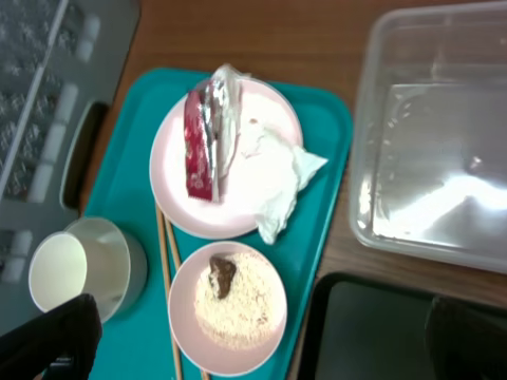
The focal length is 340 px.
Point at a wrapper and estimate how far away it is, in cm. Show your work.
Location: (207, 137)
Edges: (210, 200), (213, 73)
Size in the image = √((213 − 210)² + (200 − 73)²) = 127 px
True size ≈ 14.2 cm
Depth = focal length × true size ÷ size in the image = 340 × 14.2 ÷ 127 = 38.0 cm
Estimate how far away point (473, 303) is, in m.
0.292
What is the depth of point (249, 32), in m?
0.435
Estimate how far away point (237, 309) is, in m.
0.334
